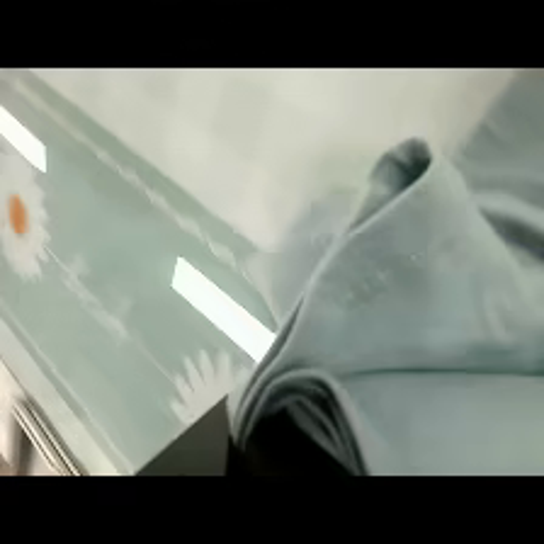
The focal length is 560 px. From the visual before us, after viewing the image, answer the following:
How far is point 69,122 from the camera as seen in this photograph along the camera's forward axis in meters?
0.465

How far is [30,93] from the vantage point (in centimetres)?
50.5

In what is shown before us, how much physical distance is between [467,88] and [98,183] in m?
0.301

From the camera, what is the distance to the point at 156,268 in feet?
1.363

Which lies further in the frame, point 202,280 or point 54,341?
point 54,341

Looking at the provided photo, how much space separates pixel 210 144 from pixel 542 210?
19.5cm

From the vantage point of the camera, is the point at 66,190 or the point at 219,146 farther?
the point at 66,190

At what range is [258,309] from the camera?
13.67 inches

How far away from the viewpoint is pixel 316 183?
0.975 ft

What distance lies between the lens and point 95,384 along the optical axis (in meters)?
0.522

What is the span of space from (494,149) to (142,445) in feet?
1.194

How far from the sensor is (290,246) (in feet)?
1.048

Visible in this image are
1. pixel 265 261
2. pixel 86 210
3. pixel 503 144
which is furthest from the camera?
pixel 86 210

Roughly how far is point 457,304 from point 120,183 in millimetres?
279

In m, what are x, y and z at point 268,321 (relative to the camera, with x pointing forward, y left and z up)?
(0.344, -0.020, -0.012)

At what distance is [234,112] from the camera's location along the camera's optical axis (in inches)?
12.97

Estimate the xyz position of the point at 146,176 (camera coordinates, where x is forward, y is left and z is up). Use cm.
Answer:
(40.2, 6.5, 9.1)

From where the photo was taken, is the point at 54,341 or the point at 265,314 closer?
the point at 265,314

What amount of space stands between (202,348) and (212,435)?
23.9 cm

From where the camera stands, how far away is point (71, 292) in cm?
52.1

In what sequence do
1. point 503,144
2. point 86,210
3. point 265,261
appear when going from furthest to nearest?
point 86,210
point 265,261
point 503,144

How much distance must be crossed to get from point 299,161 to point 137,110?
153 mm

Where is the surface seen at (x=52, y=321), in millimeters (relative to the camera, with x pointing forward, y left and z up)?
(563, 186, -20)
